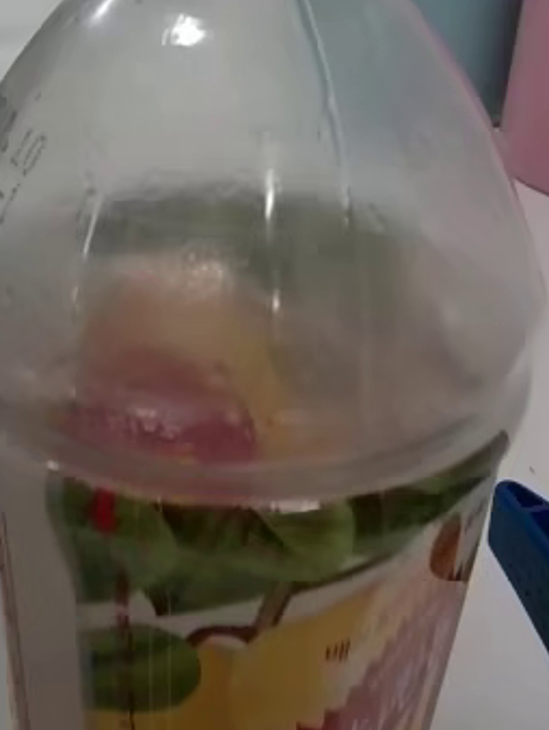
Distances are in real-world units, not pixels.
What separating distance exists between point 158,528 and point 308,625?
0.019m

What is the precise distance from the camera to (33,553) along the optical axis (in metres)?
0.084

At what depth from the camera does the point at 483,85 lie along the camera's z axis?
0.554 meters

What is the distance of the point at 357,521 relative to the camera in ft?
0.258

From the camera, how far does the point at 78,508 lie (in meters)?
0.077

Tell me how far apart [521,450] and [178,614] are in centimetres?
24.2

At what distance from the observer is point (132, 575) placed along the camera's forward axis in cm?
8.0

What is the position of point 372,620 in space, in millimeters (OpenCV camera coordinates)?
(10, 25, 90)

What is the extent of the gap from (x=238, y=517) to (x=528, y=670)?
0.599ft

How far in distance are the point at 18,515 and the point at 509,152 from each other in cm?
48.7

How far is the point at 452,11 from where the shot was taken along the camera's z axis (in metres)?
0.523

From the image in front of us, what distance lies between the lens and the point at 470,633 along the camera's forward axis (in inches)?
9.46

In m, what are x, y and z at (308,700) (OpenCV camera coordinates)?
(0.003, 0.034, 0.092)

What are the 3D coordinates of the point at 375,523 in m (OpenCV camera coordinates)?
(0.009, 0.014, 0.080)

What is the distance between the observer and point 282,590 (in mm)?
81

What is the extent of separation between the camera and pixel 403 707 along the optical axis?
4.45 inches
